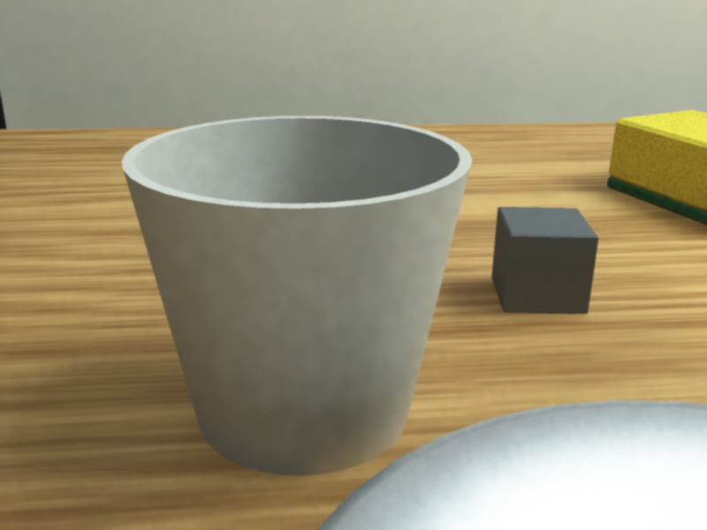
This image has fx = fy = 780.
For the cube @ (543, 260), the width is 0.04 m.
